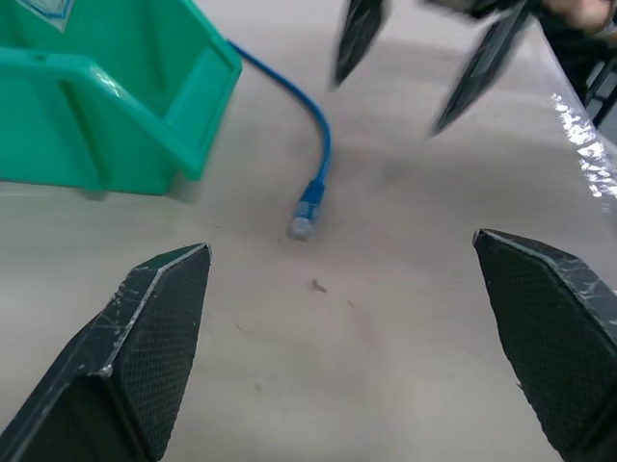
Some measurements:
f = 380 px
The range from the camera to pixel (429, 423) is 129 mm.
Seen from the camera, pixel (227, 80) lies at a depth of 242 mm.
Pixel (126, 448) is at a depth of 62 mm.
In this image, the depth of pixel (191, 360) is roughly 84 mm.
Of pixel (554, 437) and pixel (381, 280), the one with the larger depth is pixel (381, 280).
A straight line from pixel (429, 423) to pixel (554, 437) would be 66 mm long.
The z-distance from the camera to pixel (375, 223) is 196 mm.
